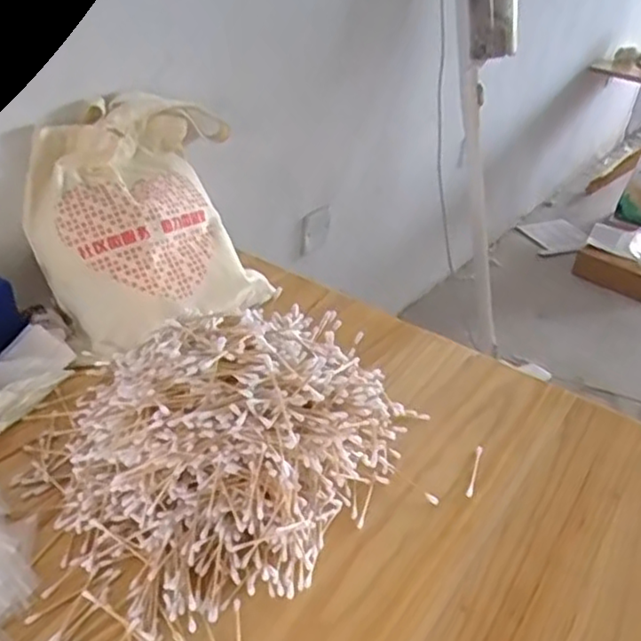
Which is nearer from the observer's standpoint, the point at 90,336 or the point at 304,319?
the point at 304,319

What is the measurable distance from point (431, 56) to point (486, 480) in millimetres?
878

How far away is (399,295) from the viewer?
1.71 m

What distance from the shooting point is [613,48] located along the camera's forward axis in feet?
7.02

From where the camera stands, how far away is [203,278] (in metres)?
0.80

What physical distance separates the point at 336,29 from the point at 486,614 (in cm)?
104.0

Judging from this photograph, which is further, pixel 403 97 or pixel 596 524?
pixel 403 97

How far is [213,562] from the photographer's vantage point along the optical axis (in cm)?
53.8

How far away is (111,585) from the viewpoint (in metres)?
0.53

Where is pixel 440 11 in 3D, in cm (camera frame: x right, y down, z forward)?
(21.8, -56.0, 120.2)

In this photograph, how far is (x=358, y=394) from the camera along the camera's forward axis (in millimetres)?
574

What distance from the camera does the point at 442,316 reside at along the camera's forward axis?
171.4cm

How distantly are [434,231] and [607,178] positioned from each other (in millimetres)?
1091

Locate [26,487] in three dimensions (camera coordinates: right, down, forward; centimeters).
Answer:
(-26.7, 15.2, 60.2)

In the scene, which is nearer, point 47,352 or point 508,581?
point 508,581

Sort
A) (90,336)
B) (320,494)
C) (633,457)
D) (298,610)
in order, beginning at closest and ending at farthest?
1. (298,610)
2. (320,494)
3. (633,457)
4. (90,336)

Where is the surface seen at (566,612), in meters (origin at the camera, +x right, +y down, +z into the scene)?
(0.203, 0.241, 0.548)

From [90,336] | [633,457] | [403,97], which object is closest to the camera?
[633,457]

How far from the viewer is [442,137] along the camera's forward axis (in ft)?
4.44

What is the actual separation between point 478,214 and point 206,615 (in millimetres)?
1165

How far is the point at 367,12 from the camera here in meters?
1.18

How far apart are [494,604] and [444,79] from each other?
3.292 ft

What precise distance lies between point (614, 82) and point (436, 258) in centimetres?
109.0
